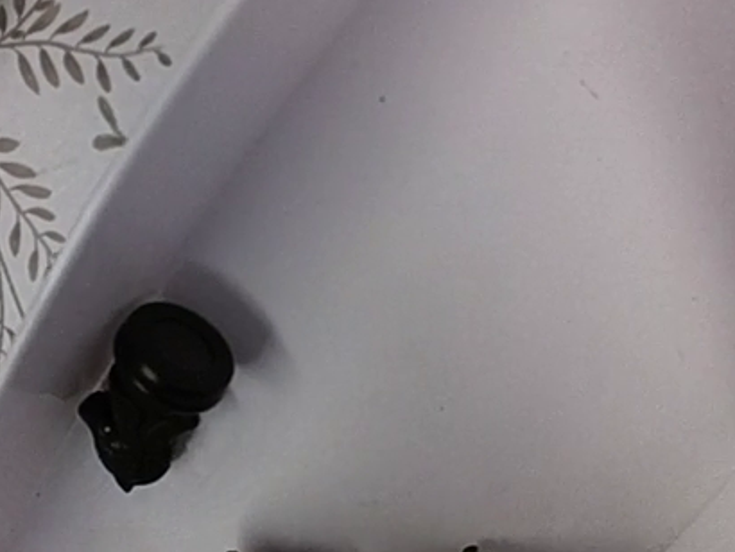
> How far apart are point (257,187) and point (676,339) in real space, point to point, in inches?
2.7
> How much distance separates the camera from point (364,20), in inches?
3.3
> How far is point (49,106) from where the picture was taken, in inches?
3.5
